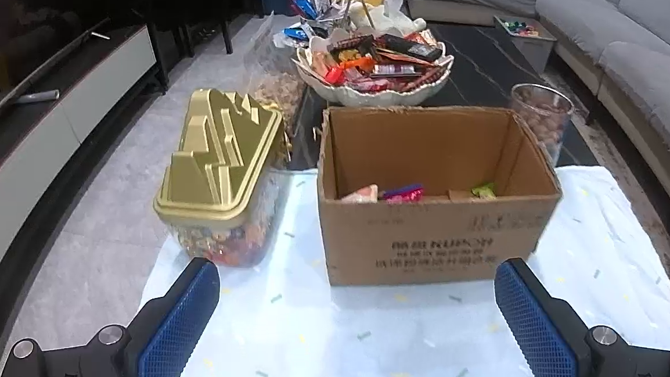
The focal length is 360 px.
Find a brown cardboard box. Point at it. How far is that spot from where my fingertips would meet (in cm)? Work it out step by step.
Where the fingertips would meet: at (356, 254), depth: about 13.1 cm
Brown cardboard box: at (453, 234), depth: about 33.0 cm
Forward = object depth - fingertip depth = 33.0 - 13.1 = 19.9 cm
Right of the fingertips: about 9.3 cm
Down from the fingertips: about 3.6 cm
Straight-line distance = sqrt(forward^2 + right^2 + down^2) = sqrt(19.9^2 + 9.3^2 + 3.6^2) = 22.3 cm
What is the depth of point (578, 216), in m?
0.46
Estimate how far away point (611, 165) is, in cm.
112.6
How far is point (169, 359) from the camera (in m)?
0.07
